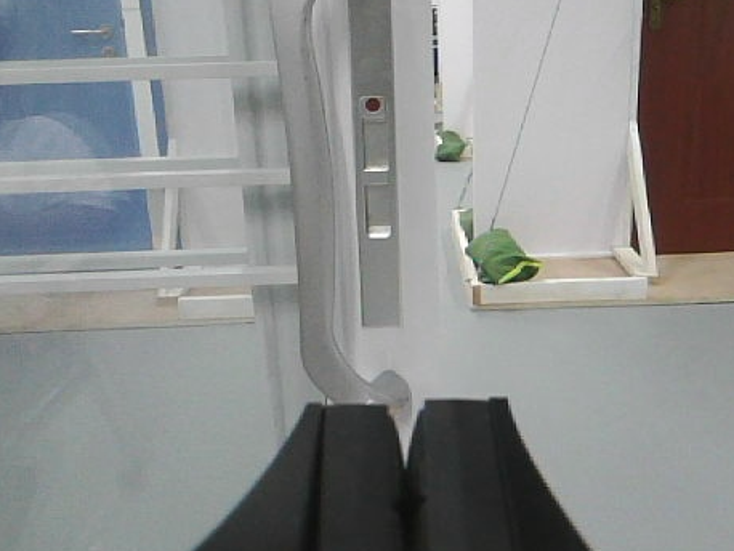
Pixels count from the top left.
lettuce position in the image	No lettuce in view.
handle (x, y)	x=311, y=148
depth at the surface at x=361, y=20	18.4 inches.
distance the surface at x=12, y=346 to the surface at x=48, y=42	8.0 inches.
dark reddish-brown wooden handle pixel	No dark reddish-brown wooden handle in view.
